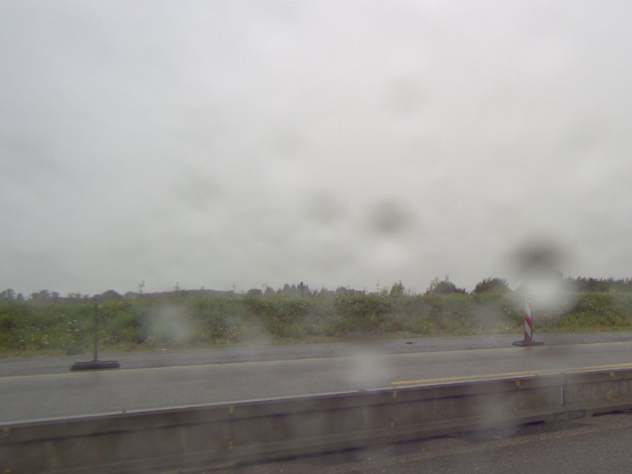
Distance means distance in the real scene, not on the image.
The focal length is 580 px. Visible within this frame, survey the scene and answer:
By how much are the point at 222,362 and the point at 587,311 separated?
21.0 m

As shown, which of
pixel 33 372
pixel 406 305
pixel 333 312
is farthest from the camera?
pixel 406 305

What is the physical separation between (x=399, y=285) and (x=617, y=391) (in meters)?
19.6

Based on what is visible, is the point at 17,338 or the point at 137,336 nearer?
the point at 17,338

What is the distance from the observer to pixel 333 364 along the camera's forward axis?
1051 cm

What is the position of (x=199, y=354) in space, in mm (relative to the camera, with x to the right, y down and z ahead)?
(-2398, 2389, 12573)

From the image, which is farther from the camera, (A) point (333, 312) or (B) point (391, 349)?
(A) point (333, 312)

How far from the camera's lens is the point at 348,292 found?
23.5 metres

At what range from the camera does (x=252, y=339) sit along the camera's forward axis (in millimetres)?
17736

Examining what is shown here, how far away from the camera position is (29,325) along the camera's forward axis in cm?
1832

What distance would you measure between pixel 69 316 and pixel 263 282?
803 centimetres

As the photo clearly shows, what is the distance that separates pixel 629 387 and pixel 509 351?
871 cm

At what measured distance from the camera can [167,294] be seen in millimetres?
23120

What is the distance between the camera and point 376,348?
13.3 meters

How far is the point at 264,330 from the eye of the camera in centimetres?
1978

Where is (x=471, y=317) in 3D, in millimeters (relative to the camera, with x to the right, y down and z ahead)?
(6534, 3257, 23515)

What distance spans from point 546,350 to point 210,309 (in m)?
12.1

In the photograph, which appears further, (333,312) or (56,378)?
(333,312)

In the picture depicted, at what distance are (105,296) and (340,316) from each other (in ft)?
29.1

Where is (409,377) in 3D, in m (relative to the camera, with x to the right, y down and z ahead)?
(1.50, 2.15, 8.99)

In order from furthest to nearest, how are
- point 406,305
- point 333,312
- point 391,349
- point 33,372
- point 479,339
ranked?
point 406,305 → point 333,312 → point 479,339 → point 391,349 → point 33,372

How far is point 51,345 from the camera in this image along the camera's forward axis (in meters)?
16.6

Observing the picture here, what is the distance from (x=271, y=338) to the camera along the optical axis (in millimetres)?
18602
